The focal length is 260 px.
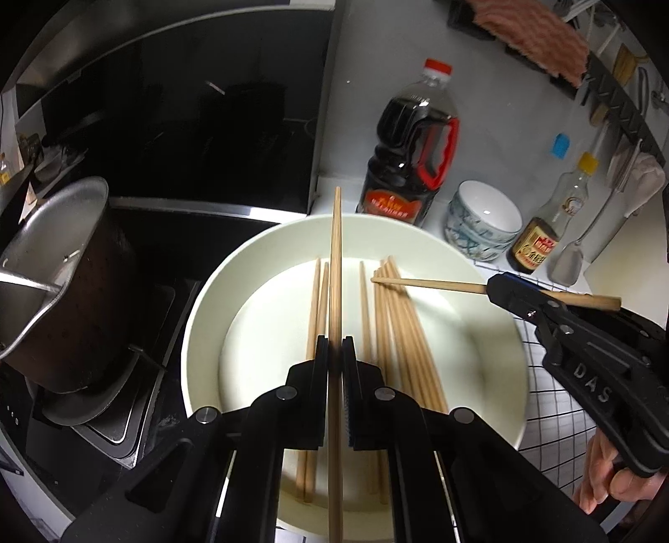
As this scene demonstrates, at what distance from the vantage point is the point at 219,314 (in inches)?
8.00

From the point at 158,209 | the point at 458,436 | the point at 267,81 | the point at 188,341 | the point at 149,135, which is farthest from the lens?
the point at 158,209

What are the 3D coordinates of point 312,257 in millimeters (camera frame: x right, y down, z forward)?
(-23, -24, 283)

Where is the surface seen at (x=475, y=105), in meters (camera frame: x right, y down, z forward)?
(0.205, -0.253, 0.268)

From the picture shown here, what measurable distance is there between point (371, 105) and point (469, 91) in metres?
0.149

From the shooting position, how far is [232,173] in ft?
1.044

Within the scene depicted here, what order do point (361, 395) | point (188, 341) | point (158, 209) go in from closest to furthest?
point (361, 395)
point (188, 341)
point (158, 209)

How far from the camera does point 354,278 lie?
28.1cm

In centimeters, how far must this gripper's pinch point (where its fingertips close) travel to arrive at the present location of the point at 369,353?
11.0

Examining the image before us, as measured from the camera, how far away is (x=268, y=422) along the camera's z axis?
63 millimetres

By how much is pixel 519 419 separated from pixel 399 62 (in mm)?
422

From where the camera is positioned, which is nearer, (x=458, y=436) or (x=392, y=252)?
(x=458, y=436)

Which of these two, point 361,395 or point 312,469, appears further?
point 312,469

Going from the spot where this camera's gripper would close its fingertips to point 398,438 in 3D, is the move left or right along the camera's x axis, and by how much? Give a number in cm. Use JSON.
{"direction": "right", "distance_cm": 1.7}

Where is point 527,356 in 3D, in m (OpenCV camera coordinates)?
(0.274, 0.109, 0.276)

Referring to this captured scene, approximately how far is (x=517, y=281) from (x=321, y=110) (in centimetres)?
27.2

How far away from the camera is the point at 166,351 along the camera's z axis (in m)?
0.213

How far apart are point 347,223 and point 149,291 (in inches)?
9.71

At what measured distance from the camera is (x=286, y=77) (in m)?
0.215

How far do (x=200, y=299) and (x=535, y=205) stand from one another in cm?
54.5

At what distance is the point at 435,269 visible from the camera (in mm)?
277

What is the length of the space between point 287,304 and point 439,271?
17.0 centimetres

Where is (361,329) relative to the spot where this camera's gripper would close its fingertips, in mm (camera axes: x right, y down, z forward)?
(26, 14, 114)

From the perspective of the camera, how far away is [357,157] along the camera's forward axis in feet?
1.213

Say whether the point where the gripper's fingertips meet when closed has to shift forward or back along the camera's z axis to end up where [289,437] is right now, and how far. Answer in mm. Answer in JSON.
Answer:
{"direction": "back", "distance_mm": 63}

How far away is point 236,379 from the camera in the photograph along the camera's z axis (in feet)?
0.642

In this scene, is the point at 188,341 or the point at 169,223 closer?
the point at 188,341
